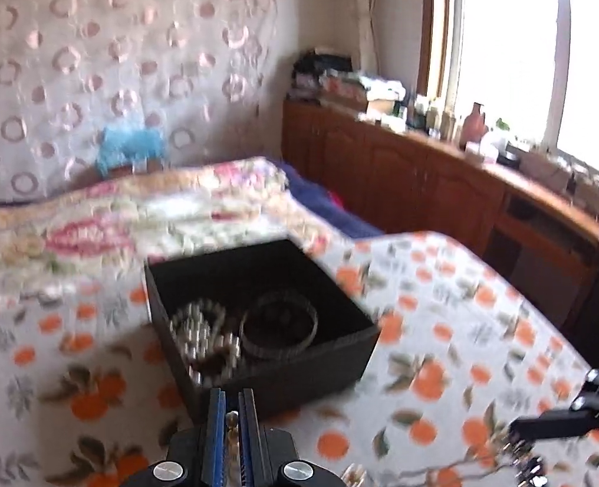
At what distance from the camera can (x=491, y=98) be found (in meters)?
1.661

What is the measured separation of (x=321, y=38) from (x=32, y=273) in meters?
2.171

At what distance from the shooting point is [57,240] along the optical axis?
901 mm

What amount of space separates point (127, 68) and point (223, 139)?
2.344 feet

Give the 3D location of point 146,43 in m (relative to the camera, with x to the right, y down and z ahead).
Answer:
(-0.747, -1.127, 1.632)

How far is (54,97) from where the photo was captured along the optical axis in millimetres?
1464

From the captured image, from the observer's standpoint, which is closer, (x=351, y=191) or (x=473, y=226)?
(x=473, y=226)

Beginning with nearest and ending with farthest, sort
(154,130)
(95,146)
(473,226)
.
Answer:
(473,226), (95,146), (154,130)

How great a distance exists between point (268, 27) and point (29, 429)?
227.9 centimetres

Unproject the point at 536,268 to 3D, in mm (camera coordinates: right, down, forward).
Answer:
(1119, 57, 1434)

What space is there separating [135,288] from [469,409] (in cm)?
31.1

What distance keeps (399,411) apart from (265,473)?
0.196m

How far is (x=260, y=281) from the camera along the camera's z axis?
12.22 inches

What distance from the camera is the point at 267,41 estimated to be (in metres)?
1.969

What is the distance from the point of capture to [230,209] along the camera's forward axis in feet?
3.816

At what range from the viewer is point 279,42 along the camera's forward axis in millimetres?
2016

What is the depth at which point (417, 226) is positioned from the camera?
1578mm

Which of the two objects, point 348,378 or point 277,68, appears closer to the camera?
point 348,378

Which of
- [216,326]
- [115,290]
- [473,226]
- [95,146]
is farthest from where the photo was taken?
[95,146]

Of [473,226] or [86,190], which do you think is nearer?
[86,190]

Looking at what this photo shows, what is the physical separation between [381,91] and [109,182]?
4.408 ft

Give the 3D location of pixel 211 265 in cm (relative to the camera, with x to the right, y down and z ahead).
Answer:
(-7.0, 1.7, 28.4)

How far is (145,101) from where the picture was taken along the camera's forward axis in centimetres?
179.4
